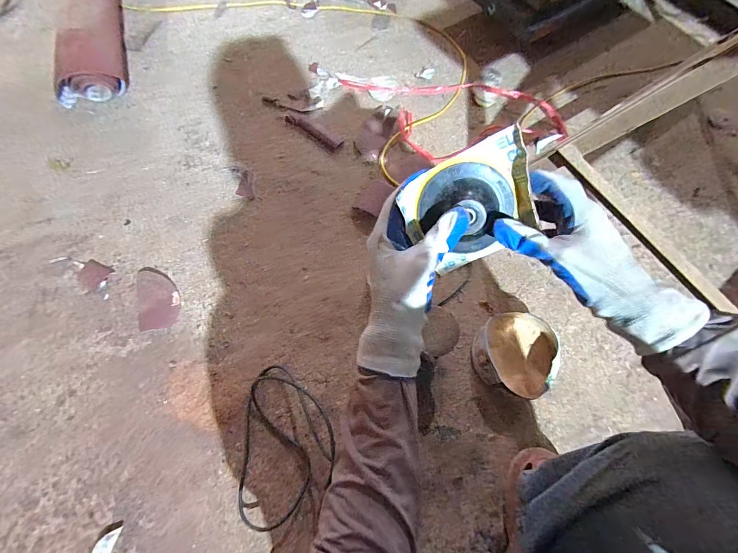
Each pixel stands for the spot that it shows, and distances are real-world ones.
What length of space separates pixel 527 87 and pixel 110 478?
4.191 ft

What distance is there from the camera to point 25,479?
60.1 centimetres

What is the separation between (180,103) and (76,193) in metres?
0.326

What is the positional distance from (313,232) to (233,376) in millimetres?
336

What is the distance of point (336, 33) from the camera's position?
3.307 ft

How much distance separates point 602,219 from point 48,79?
4.256 feet

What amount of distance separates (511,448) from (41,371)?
88.4 centimetres

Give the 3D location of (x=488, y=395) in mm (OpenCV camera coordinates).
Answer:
(228, 227, 670)

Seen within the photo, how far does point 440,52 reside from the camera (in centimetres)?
98.6

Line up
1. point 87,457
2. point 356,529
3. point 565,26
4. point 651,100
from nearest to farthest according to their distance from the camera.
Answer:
point 356,529 → point 651,100 → point 87,457 → point 565,26

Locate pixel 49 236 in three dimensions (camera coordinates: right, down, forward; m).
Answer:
(-0.700, -0.087, 0.772)

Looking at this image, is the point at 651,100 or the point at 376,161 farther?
the point at 376,161

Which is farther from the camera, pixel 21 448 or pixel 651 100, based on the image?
pixel 21 448

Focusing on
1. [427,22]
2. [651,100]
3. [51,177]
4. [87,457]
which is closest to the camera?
[651,100]

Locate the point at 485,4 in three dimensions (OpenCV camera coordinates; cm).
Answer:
(30.8, -72.0, 93.3)

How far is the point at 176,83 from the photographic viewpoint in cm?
91.6

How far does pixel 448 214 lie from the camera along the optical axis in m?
0.310

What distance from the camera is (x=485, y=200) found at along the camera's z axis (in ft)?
1.065

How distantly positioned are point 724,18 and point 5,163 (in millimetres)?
2007

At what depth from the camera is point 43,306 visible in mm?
718

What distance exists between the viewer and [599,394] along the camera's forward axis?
0.676m

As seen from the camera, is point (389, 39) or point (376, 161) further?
point (389, 39)

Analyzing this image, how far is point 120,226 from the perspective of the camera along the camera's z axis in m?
0.780
